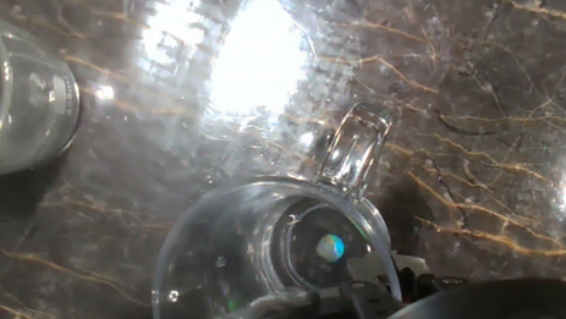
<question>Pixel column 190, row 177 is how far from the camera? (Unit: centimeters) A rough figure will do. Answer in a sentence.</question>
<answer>The camera is separated from pixel column 190, row 177 by 33 centimeters.</answer>
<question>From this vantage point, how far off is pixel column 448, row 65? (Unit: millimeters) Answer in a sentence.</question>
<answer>Seen from the camera, pixel column 448, row 65 lies at a depth of 341 millimeters.</answer>
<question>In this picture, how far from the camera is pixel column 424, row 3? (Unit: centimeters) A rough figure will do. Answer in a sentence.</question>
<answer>The estimated depth of pixel column 424, row 3 from the camera is 34 centimeters.</answer>
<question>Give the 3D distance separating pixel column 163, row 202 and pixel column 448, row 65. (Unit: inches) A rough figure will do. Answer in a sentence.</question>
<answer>The direct distance between pixel column 163, row 202 and pixel column 448, row 65 works out to 8 inches.</answer>
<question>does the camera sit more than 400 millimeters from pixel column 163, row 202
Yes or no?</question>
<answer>no</answer>
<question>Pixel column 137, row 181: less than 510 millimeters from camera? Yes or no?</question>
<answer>yes</answer>
